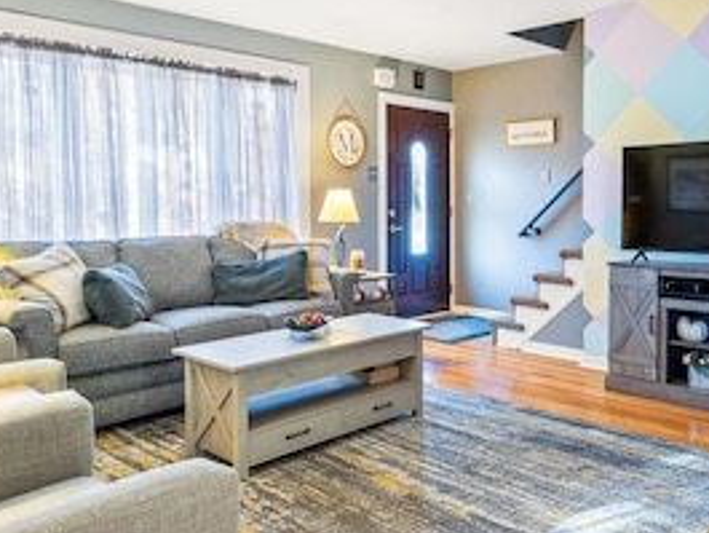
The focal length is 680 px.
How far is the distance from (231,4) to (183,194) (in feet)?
4.50

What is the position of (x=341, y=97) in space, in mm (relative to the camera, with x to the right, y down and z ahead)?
(-97, -1507, 5919)

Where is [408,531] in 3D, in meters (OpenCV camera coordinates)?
(0.20, 0.93, 2.51)

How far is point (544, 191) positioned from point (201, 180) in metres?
3.13

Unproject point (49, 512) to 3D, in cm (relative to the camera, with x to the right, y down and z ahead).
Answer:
(-51, 41, 125)

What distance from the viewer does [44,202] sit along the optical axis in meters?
4.37

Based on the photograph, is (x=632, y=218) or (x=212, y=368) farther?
(x=632, y=218)

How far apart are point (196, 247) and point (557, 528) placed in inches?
119

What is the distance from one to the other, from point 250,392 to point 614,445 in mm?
1744

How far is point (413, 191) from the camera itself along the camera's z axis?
671cm

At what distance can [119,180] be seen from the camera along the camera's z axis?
466 cm

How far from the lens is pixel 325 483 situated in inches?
115

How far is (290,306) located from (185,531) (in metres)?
3.11

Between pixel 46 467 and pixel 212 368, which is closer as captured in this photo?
pixel 46 467

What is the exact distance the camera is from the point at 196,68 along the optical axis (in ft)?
16.2

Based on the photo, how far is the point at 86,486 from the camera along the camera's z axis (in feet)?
6.50

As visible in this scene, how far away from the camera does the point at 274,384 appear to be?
303 centimetres

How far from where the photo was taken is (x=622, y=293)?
13.6ft

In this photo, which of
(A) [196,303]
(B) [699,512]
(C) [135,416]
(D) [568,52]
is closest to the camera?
(B) [699,512]

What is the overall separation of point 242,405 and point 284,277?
176 cm

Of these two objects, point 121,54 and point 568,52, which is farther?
point 568,52

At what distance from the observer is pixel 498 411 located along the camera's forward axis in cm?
380

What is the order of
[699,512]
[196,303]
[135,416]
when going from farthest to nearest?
[196,303] → [135,416] → [699,512]
